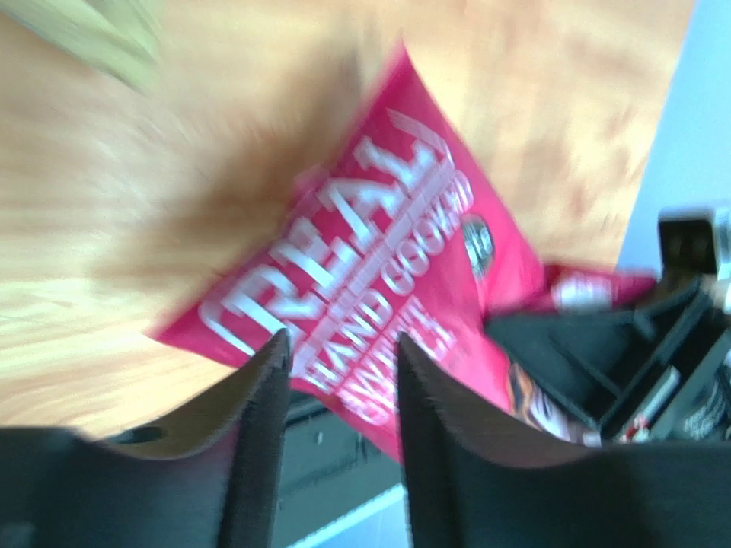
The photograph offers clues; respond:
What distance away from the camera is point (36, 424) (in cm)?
23.4

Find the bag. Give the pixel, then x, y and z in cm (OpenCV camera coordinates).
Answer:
(389, 229), at (1.1, -2.2, 24.2)

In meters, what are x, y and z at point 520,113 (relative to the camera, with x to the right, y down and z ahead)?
(0.130, -0.135, 0.423)

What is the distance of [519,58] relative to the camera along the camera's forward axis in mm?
399

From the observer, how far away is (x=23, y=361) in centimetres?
22.1

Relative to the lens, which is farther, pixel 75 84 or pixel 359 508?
pixel 359 508

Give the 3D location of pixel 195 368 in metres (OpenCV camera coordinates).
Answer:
(-0.100, 0.056, 0.285)

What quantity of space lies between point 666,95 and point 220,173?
23.44 inches

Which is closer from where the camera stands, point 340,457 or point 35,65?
point 35,65

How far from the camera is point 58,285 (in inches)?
8.69

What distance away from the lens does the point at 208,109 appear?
243 mm

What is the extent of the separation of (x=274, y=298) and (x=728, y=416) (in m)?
0.255

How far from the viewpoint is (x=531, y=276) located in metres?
0.286

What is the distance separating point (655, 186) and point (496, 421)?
0.712 meters

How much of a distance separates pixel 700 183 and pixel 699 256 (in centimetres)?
42.8

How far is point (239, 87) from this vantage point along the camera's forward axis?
0.251m

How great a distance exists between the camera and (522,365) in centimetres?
26.3

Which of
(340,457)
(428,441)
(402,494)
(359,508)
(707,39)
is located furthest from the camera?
(707,39)
